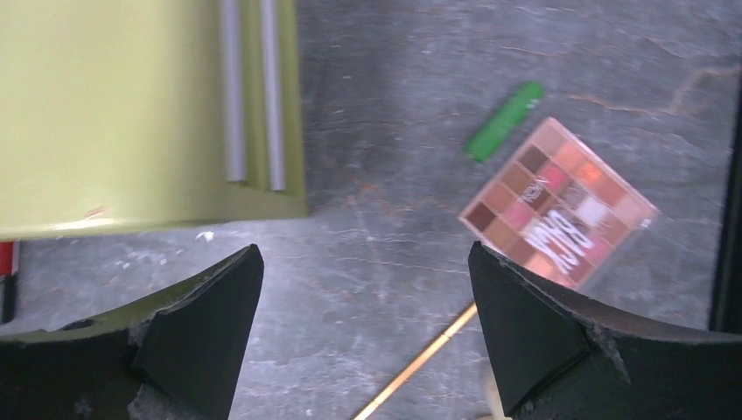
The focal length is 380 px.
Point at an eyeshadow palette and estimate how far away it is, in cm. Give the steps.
Position in the image: (555, 213)
Endpoints: (504, 166), (607, 258)
Apparent span = √((607 - 504)² + (258 - 166)²) = 138 px
Physical span ≈ 10.2 cm
Depth = focal length · physical span / apparent span = 380 · 10.2 / 138 = 28.1 cm
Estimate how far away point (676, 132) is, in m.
0.282
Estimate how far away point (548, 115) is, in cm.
28.6
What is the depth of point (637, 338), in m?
0.059
